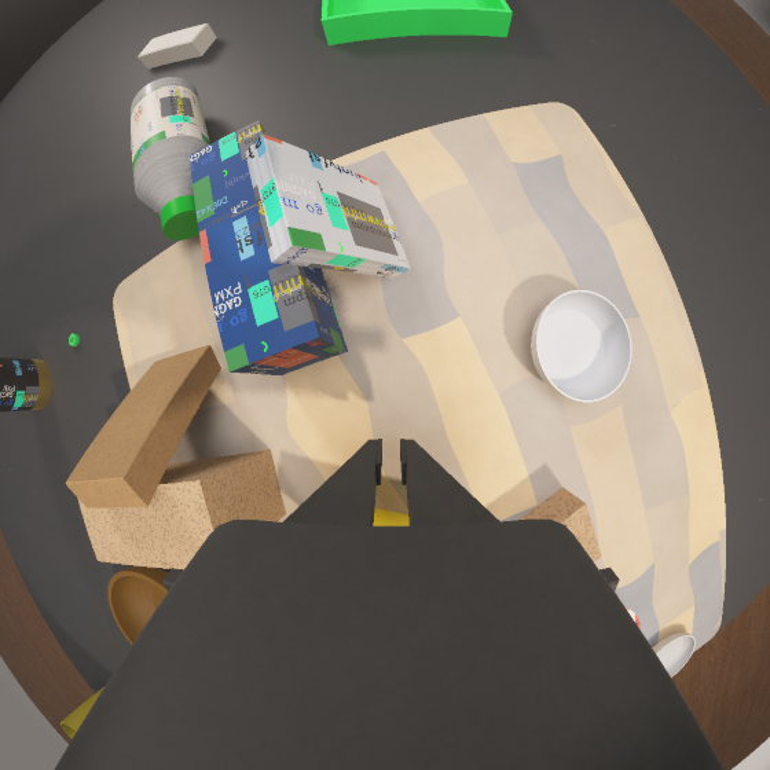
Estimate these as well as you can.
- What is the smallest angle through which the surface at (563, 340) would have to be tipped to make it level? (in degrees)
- 0°
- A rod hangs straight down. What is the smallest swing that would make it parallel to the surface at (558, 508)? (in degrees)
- 0°
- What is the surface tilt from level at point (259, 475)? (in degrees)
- 90°
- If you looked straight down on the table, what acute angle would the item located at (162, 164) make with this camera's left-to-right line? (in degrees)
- 67°
